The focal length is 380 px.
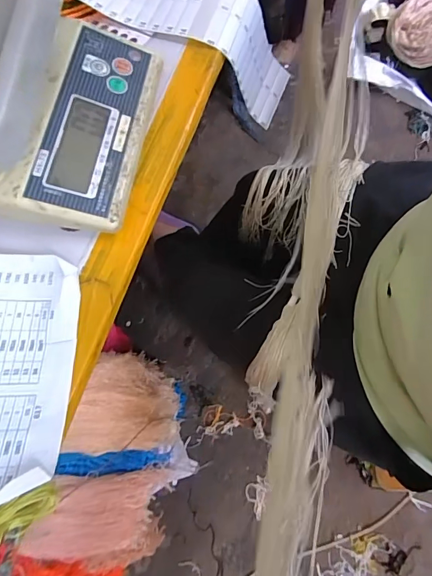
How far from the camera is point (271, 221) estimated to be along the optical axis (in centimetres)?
58.3

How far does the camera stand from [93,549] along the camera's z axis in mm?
547

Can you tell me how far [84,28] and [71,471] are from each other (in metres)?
0.506

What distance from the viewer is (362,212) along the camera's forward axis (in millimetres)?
477

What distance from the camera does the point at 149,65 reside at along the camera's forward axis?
0.399m

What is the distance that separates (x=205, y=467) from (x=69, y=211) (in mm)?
734

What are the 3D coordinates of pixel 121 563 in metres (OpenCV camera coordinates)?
(-0.116, 0.379, 0.616)

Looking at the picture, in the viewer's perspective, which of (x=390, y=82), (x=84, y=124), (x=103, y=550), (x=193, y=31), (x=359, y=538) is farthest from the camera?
(x=390, y=82)

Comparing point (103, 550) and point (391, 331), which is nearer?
point (391, 331)

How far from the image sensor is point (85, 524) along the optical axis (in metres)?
0.532

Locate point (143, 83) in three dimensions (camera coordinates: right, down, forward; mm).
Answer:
(-67, -211, 396)

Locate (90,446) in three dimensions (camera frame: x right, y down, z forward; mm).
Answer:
(-143, 189, 541)

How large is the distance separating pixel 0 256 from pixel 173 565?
0.771 m

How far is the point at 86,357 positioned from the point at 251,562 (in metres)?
0.748

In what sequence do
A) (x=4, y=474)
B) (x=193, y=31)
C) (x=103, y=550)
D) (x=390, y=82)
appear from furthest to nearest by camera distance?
(x=390, y=82)
(x=103, y=550)
(x=193, y=31)
(x=4, y=474)

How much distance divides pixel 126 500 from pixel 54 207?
402mm

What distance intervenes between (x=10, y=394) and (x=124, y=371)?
236 millimetres

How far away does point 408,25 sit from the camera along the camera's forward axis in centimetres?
96.2

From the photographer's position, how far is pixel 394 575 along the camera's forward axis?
2.623 feet

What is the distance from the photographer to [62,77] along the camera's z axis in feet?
1.242

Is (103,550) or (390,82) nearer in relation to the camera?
(103,550)

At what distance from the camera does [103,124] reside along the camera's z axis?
0.382 meters

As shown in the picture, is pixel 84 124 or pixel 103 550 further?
pixel 103 550
